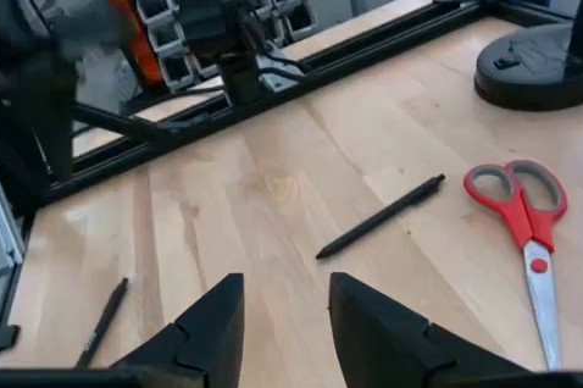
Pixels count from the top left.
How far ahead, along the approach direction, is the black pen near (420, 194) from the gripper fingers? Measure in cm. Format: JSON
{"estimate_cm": 25.6}
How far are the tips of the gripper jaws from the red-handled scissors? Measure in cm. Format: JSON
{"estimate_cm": 29.1}
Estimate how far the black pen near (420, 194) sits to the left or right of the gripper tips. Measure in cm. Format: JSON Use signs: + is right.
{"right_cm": 15.0}
